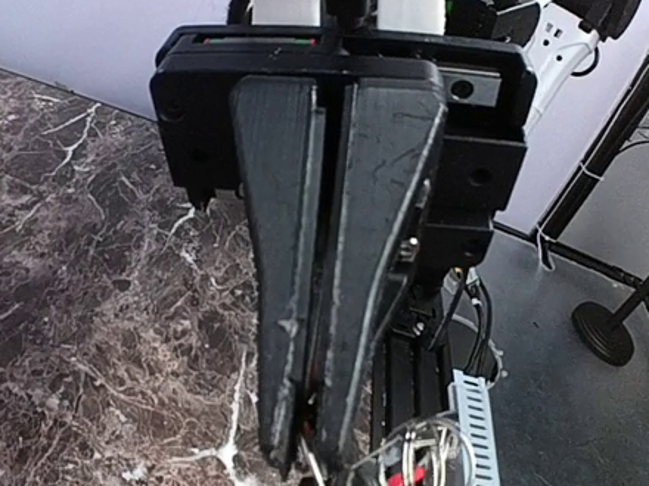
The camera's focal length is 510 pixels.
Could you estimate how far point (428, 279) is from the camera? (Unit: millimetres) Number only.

542

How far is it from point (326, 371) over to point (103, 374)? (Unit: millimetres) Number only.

322

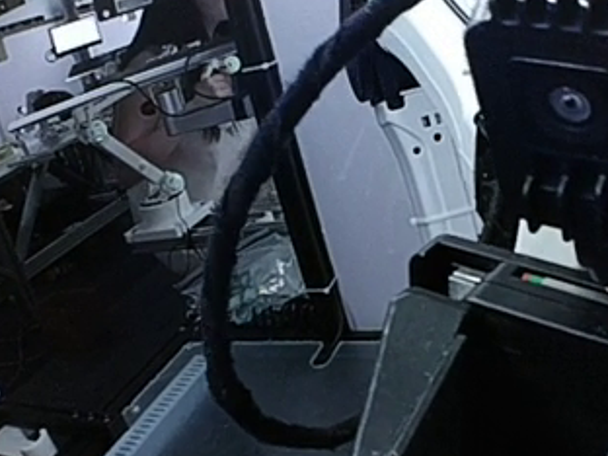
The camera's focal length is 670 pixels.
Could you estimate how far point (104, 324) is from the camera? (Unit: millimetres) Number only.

2834

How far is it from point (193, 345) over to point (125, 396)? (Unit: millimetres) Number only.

131

